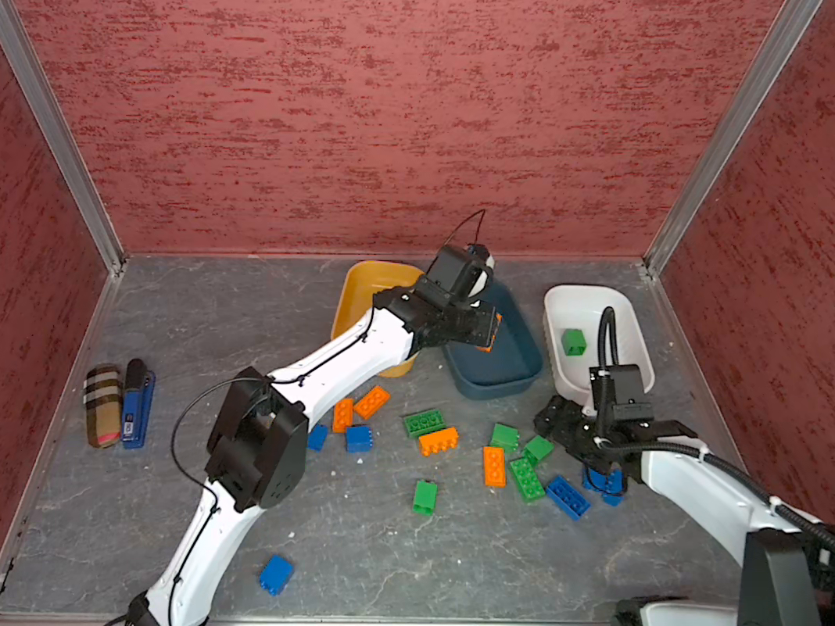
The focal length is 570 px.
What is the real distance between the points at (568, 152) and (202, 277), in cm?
77.8
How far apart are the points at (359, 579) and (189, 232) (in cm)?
78.2
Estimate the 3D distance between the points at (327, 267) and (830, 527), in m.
0.931
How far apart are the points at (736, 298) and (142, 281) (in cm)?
115.4
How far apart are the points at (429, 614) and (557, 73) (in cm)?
86.8
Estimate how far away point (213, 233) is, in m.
1.229
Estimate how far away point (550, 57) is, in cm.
92.1
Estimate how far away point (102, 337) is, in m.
1.143
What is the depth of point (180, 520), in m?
0.877
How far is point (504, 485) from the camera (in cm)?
91.3
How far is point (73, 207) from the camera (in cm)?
111.3
